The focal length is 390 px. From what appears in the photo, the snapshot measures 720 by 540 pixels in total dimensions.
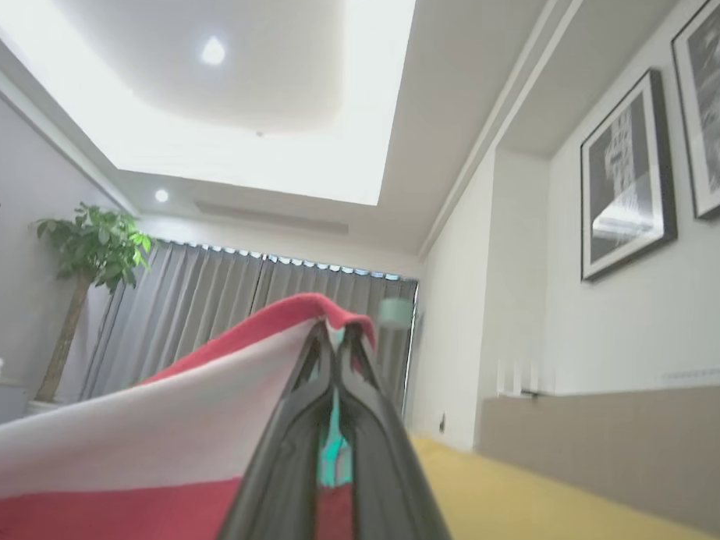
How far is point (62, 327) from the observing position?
294.3 centimetres

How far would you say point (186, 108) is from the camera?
251.3cm

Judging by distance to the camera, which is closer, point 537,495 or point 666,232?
point 537,495

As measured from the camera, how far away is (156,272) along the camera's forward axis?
146.64 inches

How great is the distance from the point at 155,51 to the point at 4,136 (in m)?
1.233

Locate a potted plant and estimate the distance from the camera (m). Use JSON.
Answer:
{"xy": [94, 243], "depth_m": 2.878}

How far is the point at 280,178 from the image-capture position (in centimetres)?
309.6

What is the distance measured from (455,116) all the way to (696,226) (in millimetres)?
1440

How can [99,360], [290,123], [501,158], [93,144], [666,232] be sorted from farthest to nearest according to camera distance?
[99,360] > [93,144] > [290,123] > [501,158] > [666,232]

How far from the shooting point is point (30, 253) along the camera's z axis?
2.610 m

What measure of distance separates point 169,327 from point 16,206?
1.553 metres

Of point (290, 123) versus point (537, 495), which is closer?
point (537, 495)

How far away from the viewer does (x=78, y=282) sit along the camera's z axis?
2905mm

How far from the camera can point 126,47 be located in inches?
83.27

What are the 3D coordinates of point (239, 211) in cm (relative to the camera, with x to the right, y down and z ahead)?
(-116.9, -57.0, 371.9)

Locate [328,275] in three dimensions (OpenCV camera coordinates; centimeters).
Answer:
(-31.6, 5.4, 384.7)

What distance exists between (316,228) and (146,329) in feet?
6.265

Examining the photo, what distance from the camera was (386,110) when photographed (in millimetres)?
2298
